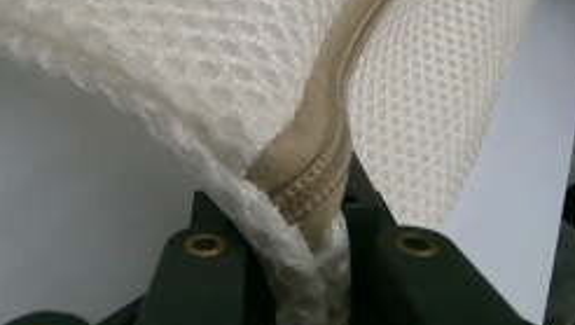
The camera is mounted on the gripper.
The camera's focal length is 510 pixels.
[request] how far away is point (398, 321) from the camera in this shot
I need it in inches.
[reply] About 2.5 in
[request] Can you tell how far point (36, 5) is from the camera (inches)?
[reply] About 2.8 in
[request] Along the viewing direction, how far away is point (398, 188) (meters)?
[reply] About 0.123 m
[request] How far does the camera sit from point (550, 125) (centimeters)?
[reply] About 21.2 cm
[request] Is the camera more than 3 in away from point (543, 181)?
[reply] Yes
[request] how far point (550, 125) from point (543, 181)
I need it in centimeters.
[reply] About 3.3 cm
